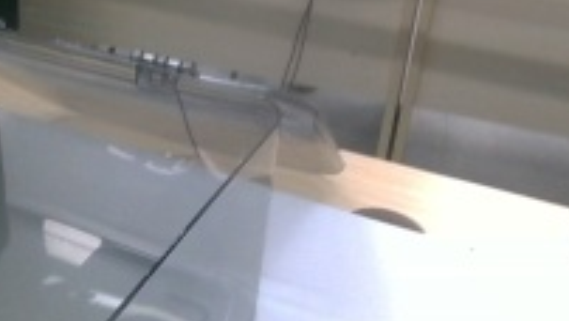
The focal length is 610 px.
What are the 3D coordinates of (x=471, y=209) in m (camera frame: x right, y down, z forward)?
(0.118, 0.030, 0.404)

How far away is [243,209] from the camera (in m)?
0.21

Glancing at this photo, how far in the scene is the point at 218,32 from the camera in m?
1.53

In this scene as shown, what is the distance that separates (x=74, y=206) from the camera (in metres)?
0.32

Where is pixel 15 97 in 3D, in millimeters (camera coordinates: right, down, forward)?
(-134, -31, 294)

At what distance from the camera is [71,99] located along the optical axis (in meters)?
0.28

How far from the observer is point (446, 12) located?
1.37 metres

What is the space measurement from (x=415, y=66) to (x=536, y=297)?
119.6cm

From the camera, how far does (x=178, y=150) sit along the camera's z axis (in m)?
0.27

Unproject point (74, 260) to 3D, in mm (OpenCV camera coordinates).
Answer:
(-99, 47, 289)

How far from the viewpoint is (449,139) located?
181.8cm

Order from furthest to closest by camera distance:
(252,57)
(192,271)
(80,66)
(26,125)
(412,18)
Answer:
(252,57)
(412,18)
(26,125)
(80,66)
(192,271)

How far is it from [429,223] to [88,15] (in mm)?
1463

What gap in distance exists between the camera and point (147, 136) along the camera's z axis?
0.908 ft

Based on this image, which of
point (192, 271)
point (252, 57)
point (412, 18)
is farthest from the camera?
point (252, 57)

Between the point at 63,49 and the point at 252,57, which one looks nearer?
the point at 63,49

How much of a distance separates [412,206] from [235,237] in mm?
211

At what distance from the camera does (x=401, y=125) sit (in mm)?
1531

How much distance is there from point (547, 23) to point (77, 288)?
1277 millimetres

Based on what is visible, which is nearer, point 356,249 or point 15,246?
point 15,246

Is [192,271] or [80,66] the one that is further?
[80,66]

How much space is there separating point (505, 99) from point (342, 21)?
41.3 cm

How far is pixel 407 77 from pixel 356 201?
1.11m
